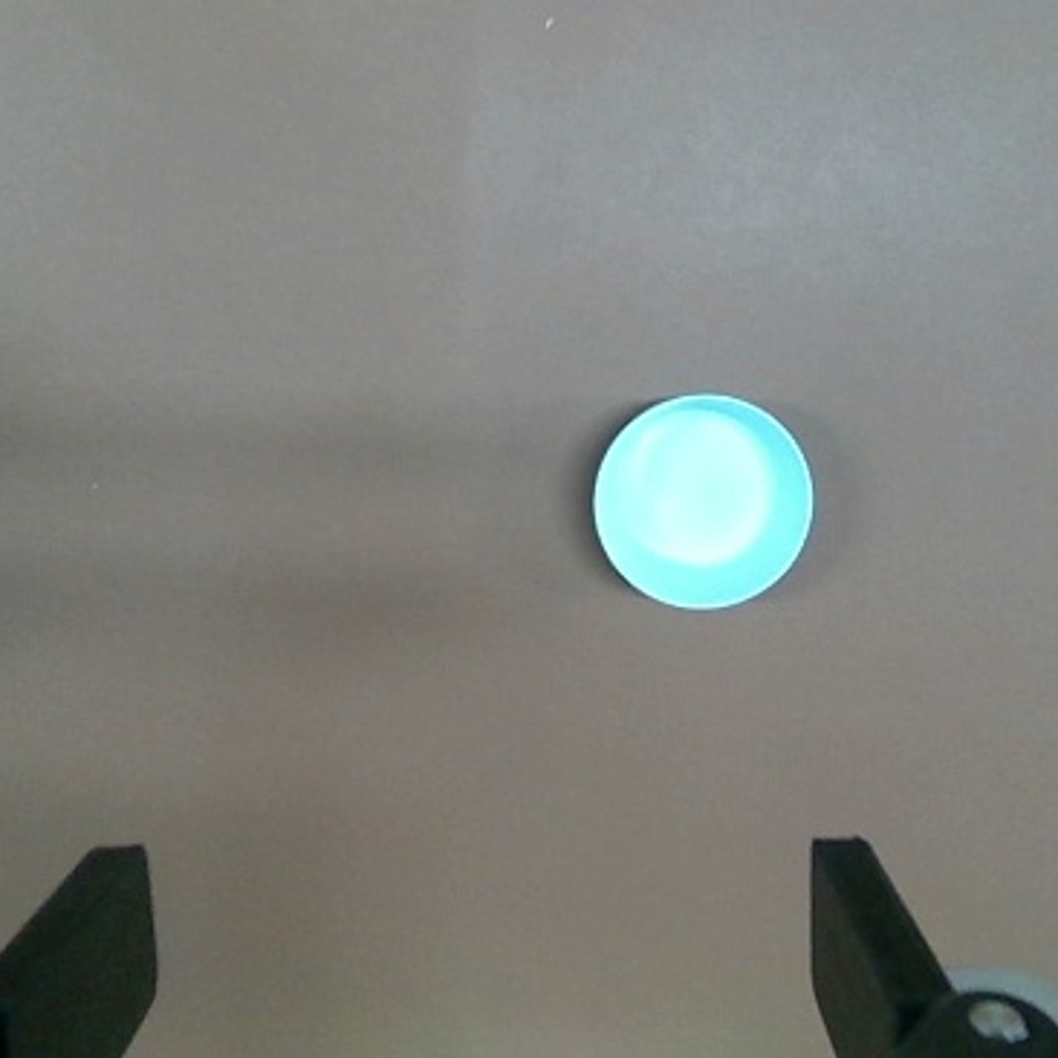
Query: width of the blue bowl? No need to be exact. Use a full sentence.
Result: The real width of the blue bowl is roughly 13 centimetres.
Query: Can you tell how far the blue bowl is from the camera? No need to be exact. Use a full sentence.
Result: Along the camera's viewing axis, the blue bowl is 65 centimetres out.
